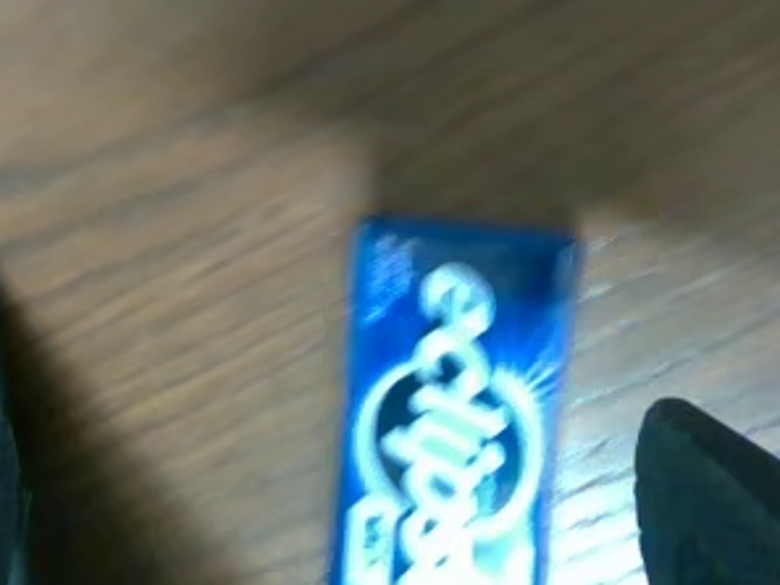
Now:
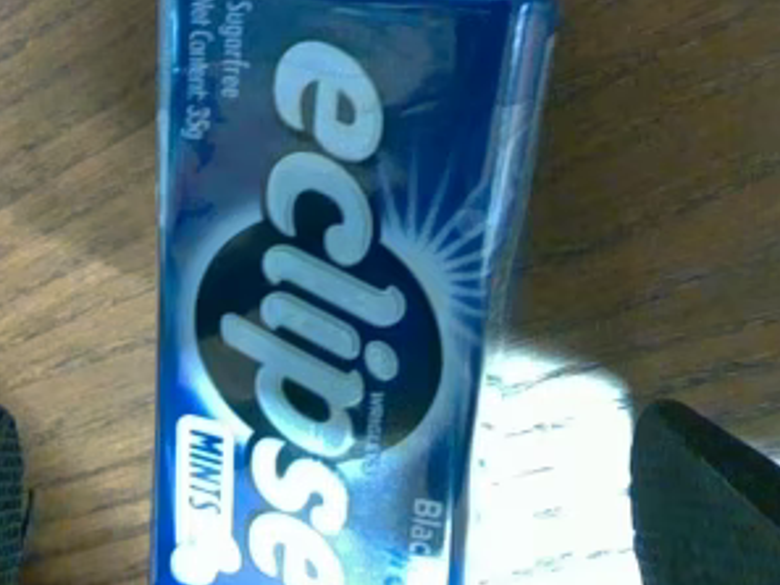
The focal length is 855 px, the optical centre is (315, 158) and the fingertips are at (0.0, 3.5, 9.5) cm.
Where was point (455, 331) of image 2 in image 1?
[540, 435]
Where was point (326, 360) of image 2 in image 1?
[456, 458]
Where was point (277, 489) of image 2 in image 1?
[421, 550]
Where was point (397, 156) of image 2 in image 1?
[500, 331]
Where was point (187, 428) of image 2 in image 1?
[357, 512]
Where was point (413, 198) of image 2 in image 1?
[510, 355]
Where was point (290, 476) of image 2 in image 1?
[430, 540]
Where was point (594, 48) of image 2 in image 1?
[608, 267]
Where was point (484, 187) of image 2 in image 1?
[551, 348]
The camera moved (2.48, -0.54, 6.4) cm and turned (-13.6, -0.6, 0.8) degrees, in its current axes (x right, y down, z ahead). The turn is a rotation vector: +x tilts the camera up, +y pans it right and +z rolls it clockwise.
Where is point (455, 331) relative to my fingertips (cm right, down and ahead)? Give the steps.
In image 1: (540, 435)
Lens distortion: small
Without the rotation = (540, 435) rotated by (13.6, 0.6, -0.8) degrees = (541, 220)
Parallax in y = 220 − 331 = -111 px
Pixels from centre = 220 − 158 = 62 px
Depth = (focal length × move down − pixels from centre × move ahead) ÷ parallax = (855 × (-0.54) − 62 × 6.4) ÷ (-111) = (-461.7 − 396.8) ÷ (-111) = -858.5 ÷ (-111) = 7.7 cm
Right of the camera = (x − centre x) × depth ÷ focal length = (455 − 315) × 7.7 ÷ 855 = 1.3 cm
Down from the camera = (y − centre y) × depth ÷ focal length = (331 − 158) × 7.7 ÷ 855 = 1.6 cm
Offset = (right, down, depth) − fingertips = (1.3, 1.6, 7.7) − (0.0, 3.5, 9.5) = (1.3, -1.9, -1.8) cm
Between the fingers? no
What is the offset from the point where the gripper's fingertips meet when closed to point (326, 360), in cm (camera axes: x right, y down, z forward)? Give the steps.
In image 1: (456, 458)
Lens distortion: small
Without the rotation = (456, 458) rotated by (13.6, 0.6, -0.8) degrees = (460, 242)
Parallax in x = 460 − 326 = 134 px
Pixels from centre = 460 − 315 = 145 px
Depth = (focal length × move right − pixels from centre × move ahead) ÷ parallax = (855 × 2.48 − 145 × 6.4) ÷ 134 = (2120.4 − 928) ÷ 134 = 1192.4 ÷ 134 = 8.9 cm
Right of the camera = (x − centre x) × depth ÷ focal length = (326 − 315) × 8.9 ÷ 855 = 0.1 cm
Down from the camera = (y − centre y) × depth ÷ focal length = (360 − 158) × 8.9 ÷ 855 = 2.1 cm
Offset = (right, down, depth) − fingertips = (0.1, 2.1, 8.9) − (0.0, 3.5, 9.5) = (0.1, -1.4, -0.6) cm
Between the fingers? maybe
